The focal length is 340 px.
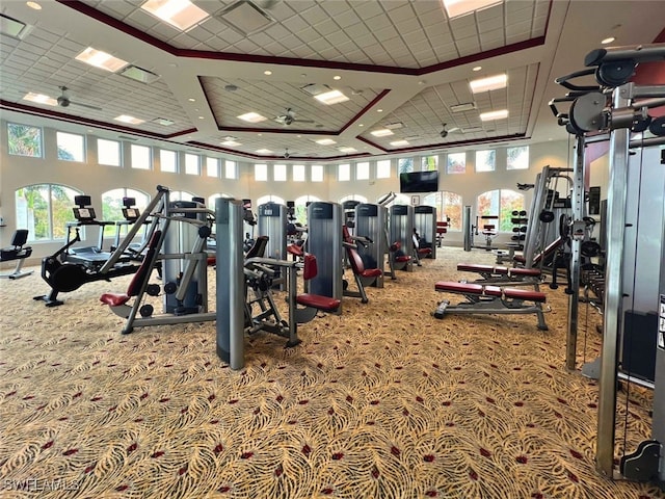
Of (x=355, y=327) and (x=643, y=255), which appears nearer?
(x=643, y=255)

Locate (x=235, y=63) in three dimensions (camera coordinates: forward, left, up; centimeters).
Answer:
(571, 164, 313)

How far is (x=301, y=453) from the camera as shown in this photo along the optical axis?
1.86 m

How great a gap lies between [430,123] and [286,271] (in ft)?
25.2

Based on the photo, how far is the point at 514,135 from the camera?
1138 cm

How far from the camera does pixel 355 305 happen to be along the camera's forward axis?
486cm

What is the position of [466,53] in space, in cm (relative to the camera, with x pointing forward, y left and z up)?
(561, -221, 325)

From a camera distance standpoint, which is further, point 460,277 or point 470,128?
point 470,128

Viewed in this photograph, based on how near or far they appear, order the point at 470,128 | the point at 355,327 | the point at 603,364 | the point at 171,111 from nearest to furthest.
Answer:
the point at 603,364
the point at 355,327
the point at 171,111
the point at 470,128

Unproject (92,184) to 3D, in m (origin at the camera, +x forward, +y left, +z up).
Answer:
(10.45, 7.39, 2.00)

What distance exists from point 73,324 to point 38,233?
7.55 meters

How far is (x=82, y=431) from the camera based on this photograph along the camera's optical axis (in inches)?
79.9

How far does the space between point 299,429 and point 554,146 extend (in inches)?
537

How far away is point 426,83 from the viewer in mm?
6676

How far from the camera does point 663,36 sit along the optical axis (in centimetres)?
457

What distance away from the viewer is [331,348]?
10.8ft

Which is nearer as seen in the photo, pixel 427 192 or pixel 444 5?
pixel 444 5

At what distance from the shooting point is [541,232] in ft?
22.3

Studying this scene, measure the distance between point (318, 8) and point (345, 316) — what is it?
3.95 m

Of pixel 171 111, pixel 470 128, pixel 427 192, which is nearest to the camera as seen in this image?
pixel 171 111

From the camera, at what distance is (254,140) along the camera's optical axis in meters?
12.0

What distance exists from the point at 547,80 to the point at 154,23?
6686mm

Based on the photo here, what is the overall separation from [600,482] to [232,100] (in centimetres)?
860
